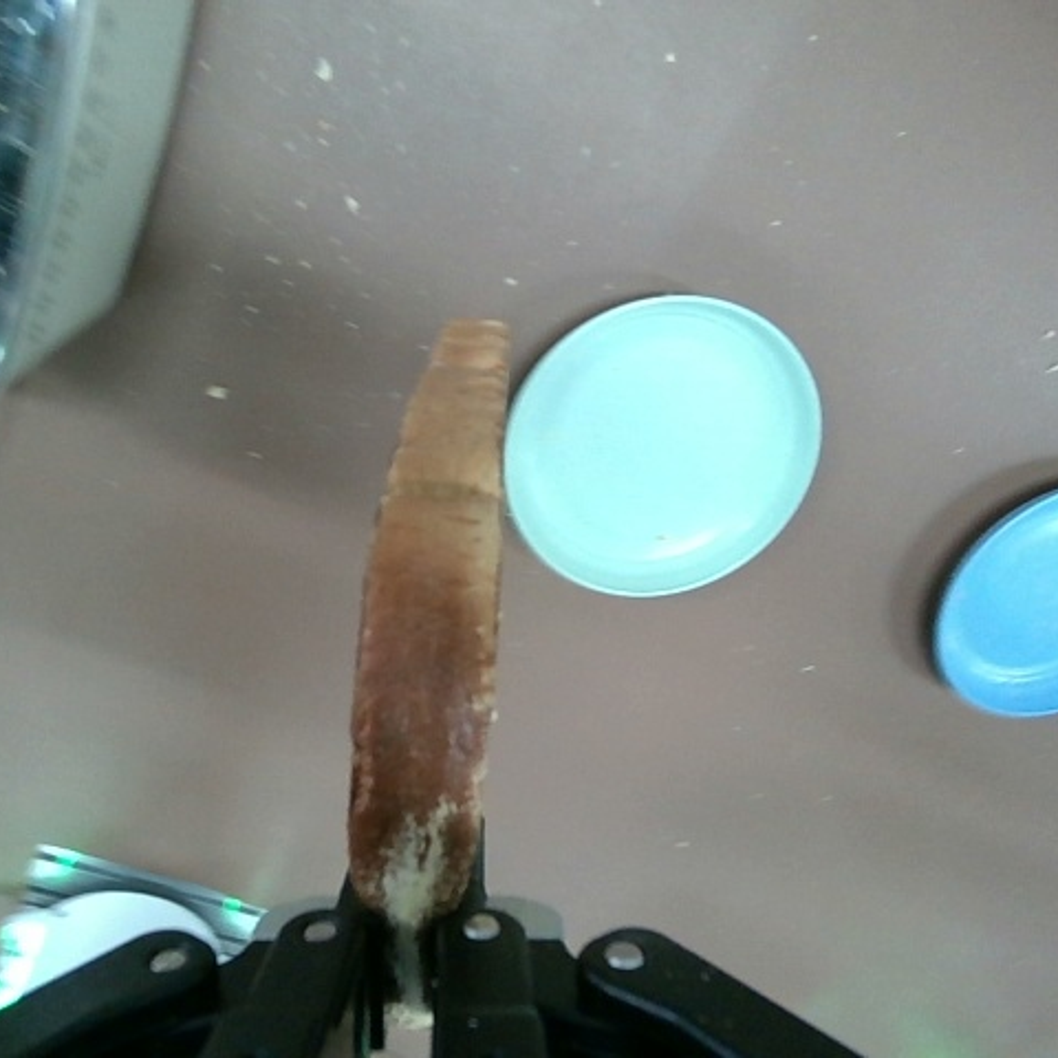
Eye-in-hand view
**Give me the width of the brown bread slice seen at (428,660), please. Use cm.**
Maybe 1.8cm.

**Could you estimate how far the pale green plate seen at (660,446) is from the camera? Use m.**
Somewhere near 0.547m.

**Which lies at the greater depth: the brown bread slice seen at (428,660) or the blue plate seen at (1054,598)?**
Farther: the blue plate

